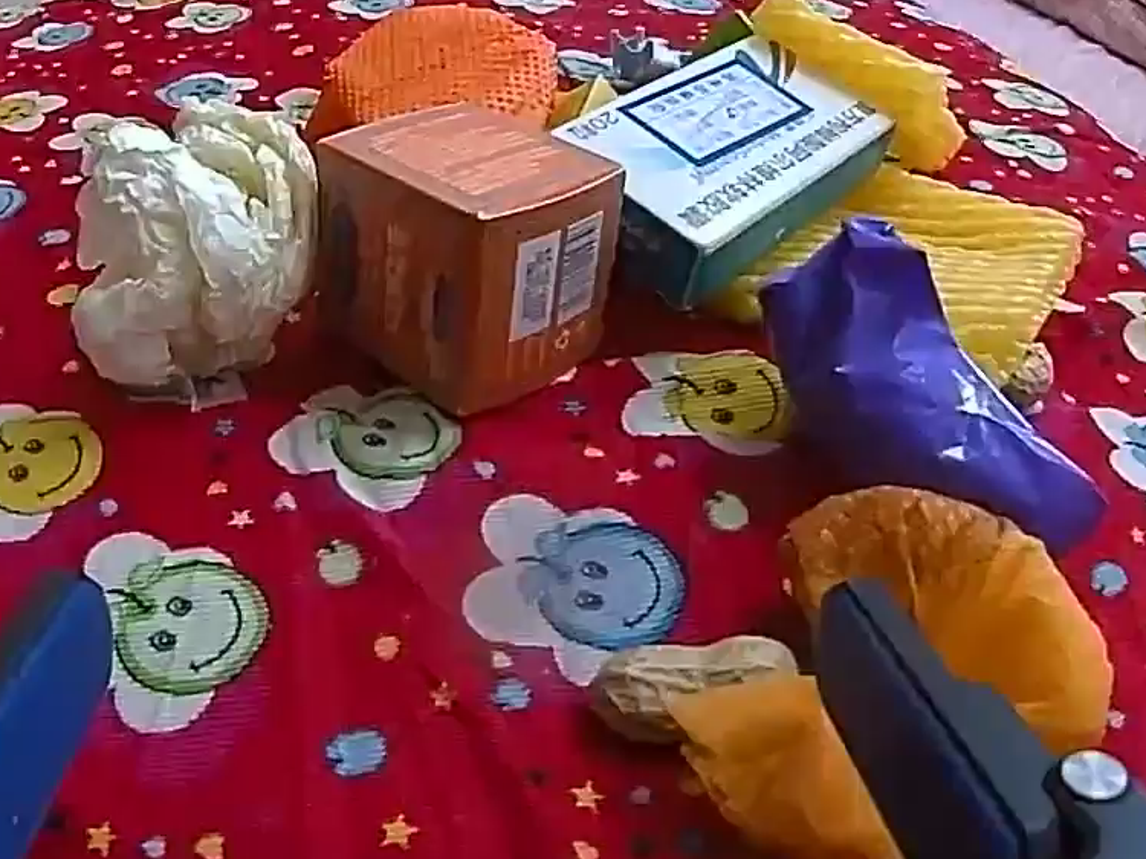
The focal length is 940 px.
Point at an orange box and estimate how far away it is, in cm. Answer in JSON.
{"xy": [465, 233], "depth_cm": 16.7}
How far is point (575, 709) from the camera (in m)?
0.135
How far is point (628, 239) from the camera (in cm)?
20.4
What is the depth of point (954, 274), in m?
0.200
